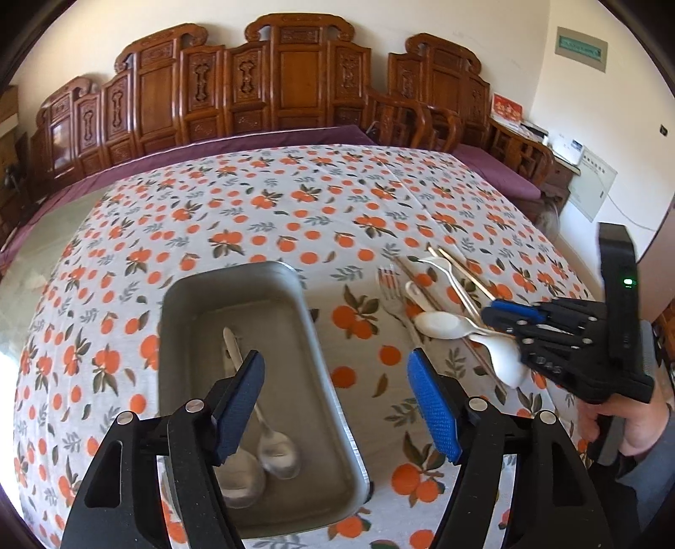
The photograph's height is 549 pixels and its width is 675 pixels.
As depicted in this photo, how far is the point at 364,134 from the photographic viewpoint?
3.351 ft

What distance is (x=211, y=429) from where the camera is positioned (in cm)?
6.8

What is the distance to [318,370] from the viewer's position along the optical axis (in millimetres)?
206

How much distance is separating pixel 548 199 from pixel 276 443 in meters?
1.879

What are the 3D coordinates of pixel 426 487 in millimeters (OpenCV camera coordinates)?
(72, 160, 153)

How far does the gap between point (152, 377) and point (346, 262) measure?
251 mm

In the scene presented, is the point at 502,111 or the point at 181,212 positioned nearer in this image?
the point at 181,212

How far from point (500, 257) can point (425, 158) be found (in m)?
0.396

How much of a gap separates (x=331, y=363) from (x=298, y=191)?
1.005 feet

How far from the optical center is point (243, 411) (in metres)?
0.088

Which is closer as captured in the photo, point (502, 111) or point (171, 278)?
point (171, 278)

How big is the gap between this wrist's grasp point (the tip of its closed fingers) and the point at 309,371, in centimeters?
9.7

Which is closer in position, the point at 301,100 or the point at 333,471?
the point at 333,471

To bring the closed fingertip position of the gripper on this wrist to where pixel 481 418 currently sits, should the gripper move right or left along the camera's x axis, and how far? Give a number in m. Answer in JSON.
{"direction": "right", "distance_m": 0.047}

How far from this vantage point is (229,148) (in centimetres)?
86.3

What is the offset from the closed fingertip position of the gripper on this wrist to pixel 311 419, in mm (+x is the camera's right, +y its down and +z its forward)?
(-21, 71, 58)

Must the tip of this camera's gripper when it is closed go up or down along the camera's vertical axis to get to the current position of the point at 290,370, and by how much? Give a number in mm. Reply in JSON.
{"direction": "down", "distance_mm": 37}

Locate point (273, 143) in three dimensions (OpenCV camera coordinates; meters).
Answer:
(-0.252, -0.570, 0.895)

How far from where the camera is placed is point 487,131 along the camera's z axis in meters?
1.193

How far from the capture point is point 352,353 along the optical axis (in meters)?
0.233

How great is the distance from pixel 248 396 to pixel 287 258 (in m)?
0.228

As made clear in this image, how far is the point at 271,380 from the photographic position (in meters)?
0.207

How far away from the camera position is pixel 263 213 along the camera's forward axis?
1.205 ft

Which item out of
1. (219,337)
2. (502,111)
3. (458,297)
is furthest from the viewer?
(502,111)

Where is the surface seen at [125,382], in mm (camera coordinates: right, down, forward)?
(-208, 94, 180)

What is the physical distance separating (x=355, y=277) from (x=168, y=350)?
0.686 ft

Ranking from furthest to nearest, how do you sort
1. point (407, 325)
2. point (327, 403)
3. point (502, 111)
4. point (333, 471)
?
point (502, 111) > point (407, 325) > point (327, 403) > point (333, 471)
